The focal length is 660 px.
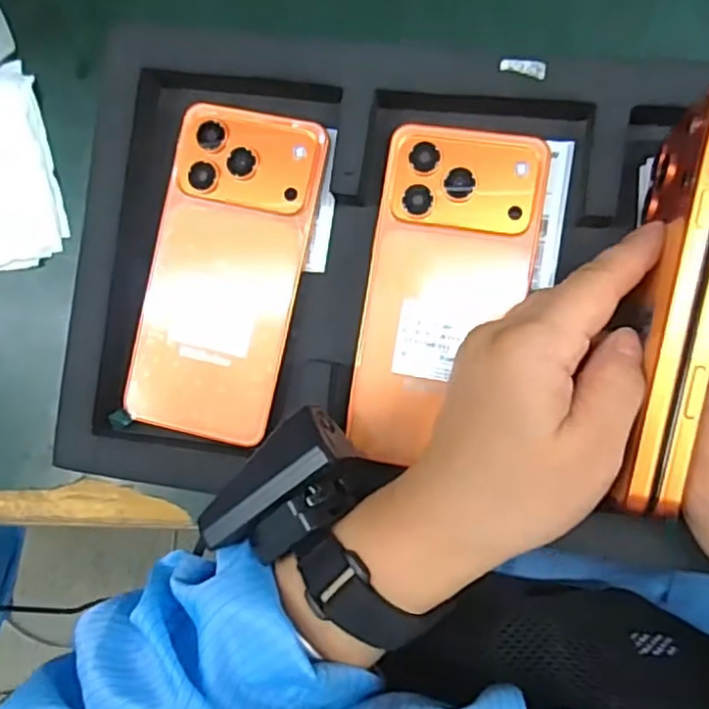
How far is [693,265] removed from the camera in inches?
9.28

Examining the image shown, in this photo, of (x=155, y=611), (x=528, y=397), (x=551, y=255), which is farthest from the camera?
(x=551, y=255)

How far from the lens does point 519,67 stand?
0.298 metres

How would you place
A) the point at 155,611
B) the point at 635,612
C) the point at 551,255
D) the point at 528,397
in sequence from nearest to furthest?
1. the point at 528,397
2. the point at 155,611
3. the point at 551,255
4. the point at 635,612

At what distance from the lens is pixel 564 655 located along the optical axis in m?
0.312

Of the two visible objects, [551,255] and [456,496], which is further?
[551,255]

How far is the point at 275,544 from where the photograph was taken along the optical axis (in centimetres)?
26.4

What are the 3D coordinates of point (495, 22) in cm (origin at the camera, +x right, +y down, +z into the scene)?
(6.8, -16.0, 31.8)

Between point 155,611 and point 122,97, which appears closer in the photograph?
point 155,611

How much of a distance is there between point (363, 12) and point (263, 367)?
0.180 m

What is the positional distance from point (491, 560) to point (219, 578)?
0.353 feet

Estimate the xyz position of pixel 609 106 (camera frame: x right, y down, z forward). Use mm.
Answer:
(113, -110, 293)

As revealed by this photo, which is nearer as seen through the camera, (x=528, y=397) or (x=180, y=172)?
(x=528, y=397)

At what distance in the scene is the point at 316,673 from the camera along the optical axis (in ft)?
0.806

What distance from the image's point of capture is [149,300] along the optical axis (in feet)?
1.104

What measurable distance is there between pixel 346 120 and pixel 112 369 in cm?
16.7

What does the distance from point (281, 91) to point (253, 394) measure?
0.148 meters

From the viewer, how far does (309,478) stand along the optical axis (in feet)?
0.864

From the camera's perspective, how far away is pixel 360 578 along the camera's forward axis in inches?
9.98

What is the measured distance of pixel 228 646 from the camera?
0.833 ft

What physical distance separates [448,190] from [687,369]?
136 mm

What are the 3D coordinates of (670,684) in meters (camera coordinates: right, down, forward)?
(0.150, 0.156, 0.313)

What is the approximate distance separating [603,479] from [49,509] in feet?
0.958
